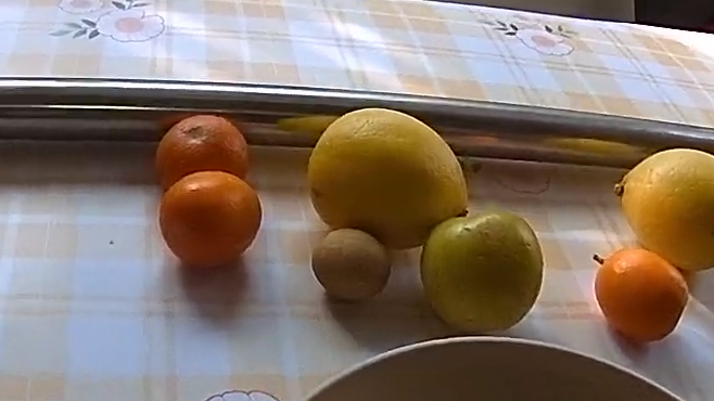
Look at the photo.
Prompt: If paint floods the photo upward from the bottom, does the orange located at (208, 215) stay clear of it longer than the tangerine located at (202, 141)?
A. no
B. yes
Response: A

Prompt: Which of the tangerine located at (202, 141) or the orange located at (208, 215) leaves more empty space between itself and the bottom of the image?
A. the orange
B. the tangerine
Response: B

